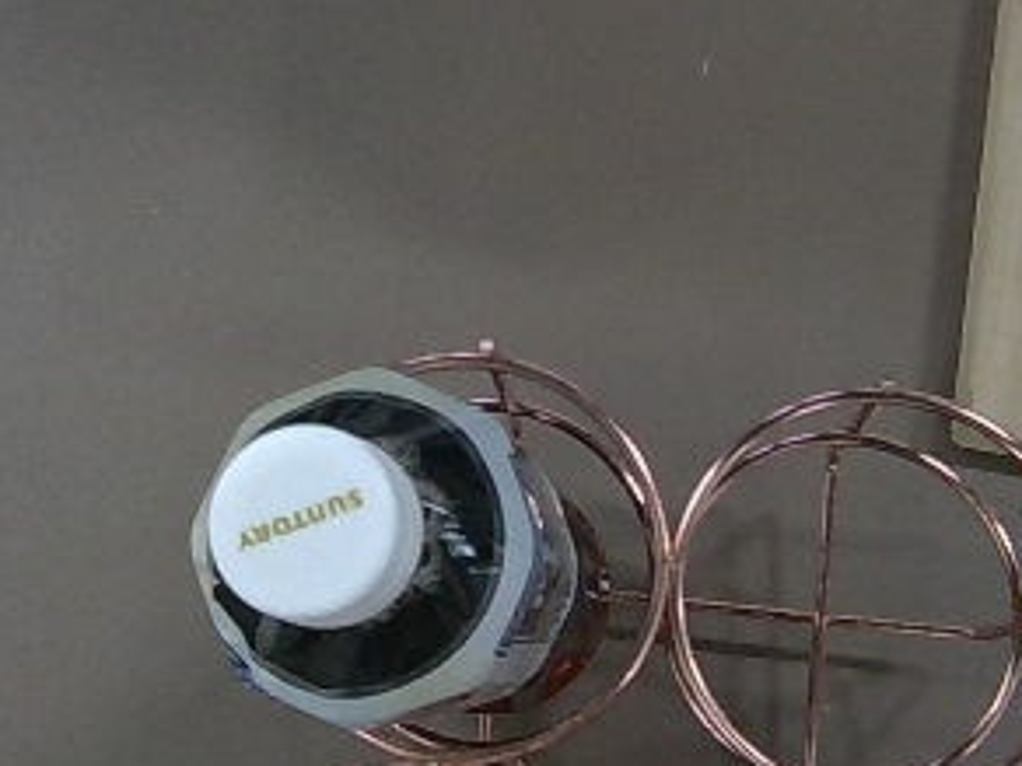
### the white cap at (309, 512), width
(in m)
Approx. 0.039 meters

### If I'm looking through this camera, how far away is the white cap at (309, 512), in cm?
Approx. 29.1 centimeters

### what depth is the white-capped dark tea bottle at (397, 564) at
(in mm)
Approx. 288 millimeters

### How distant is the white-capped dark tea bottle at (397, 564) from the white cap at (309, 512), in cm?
Approx. 1.8 centimeters

